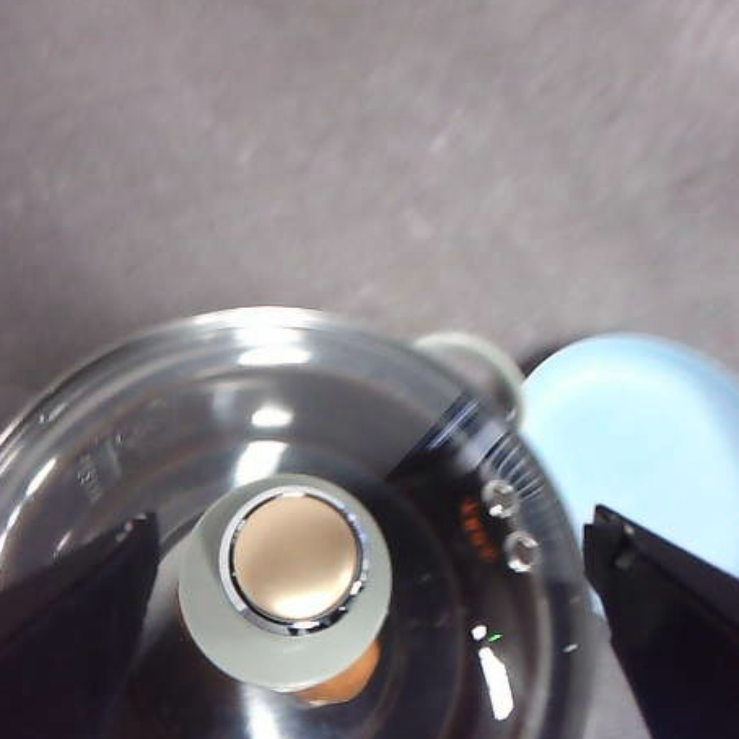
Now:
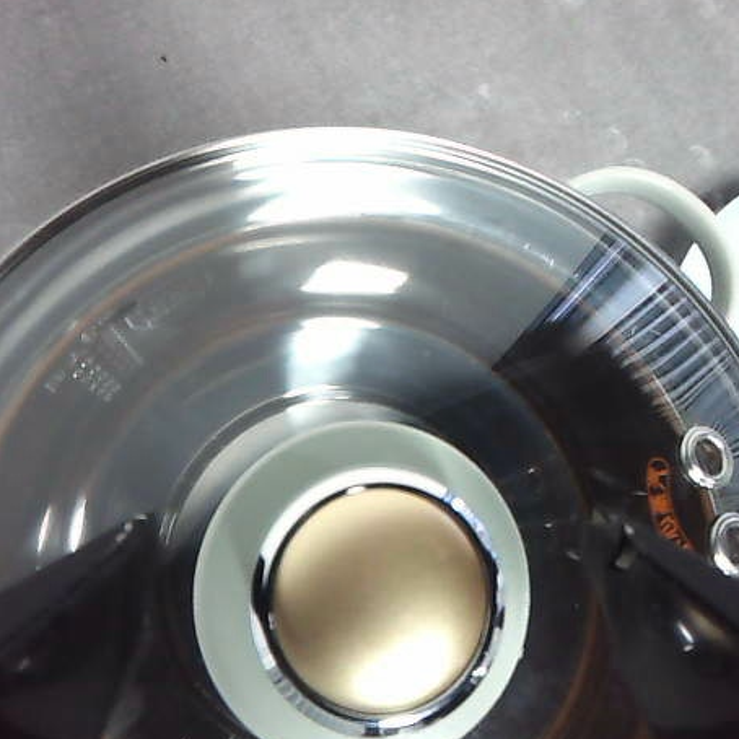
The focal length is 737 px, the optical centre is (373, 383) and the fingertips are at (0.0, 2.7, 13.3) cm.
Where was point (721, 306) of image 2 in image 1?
[519, 423]
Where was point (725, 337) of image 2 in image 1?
[512, 437]
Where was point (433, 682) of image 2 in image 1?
[327, 604]
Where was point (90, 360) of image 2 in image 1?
[90, 469]
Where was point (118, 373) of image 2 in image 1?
[105, 482]
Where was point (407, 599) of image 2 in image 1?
[312, 555]
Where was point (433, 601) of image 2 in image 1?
[327, 556]
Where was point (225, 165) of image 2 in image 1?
[188, 332]
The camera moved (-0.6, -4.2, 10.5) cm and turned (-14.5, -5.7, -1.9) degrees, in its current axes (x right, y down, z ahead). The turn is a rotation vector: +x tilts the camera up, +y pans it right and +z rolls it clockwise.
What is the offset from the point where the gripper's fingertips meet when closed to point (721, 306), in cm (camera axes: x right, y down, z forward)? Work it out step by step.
Match in image 1: (519, 423)
Lens distortion: small
Without the rotation = (519, 423) rotated by (14.5, 5.7, 1.9) degrees = (602, 239)
Shift in x = 602 - 721 = -119 px
Pixels from centre = 602 - 373 = 229 px
Depth = (focal length × move right - pixels from centre × move ahead) / shift = (737 × (-0.6) - 229 × 10.5) / (-119) = (-442.2 - 2404.5) / (-119) = -2846.7 / (-119) = 23.9 cm
Right of the camera = (x - centre x) × depth / focal length = (721 - 373) × 23.9 / 737 = 11.3 cm
Down from the camera = (y - centre y) × depth / focal length = (306 - 383) × 23.9 / 737 = -2.5 cm
From the fingertips = (right, down, depth) - fingertips = (11.3, -2.5, 23.9) - (0.0, 2.7, 13.3) = (11.3, -5.2, 10.6) cm
Between the fingers? no
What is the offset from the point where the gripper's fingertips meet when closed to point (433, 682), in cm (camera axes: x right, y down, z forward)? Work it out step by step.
Match in image 1: (327, 604)
Lens distortion: small
Without the rotation = (327, 604) rotated by (14.5, 5.7, 1.9) degrees = (397, 411)
Shift in y = 411 - 682 = -271 px
Pixels from centre = 411 - 383 = 28 px
Depth = (focal length × move down - pixels from centre × move ahead) / shift = (737 × (-4.2) - 28 × 10.5) / (-271) = (-3095.4 - 294) / (-271) = -3389.4 / (-271) = 12.5 cm
Right of the camera = (x - centre x) × depth / focal length = (433 - 373) × 12.5 / 737 = 1.0 cm
Down from the camera = (y - centre y) × depth / focal length = (682 - 383) × 12.5 / 737 = 5.1 cm
From the fingertips = (right, down, depth) - fingertips = (1.0, 5.1, 12.5) - (0.0, 2.7, 13.3) = (1.0, 2.4, -0.8) cm
Between the fingers? no
